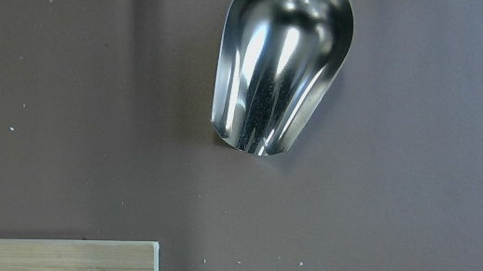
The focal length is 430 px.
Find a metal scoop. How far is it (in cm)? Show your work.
Position in the image: (288, 29)
Opposite edges: (223, 35), (342, 61)
Size in pixels = √((342 - 223)² + (61 - 35)²) = 122 px
True size ≈ 9.3 cm
Depth = focal length · true size / size in pixels = 430 · 9.3 / 122 = 32.8 cm
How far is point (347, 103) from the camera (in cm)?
36.0
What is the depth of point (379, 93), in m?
0.358
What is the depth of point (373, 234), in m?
0.356
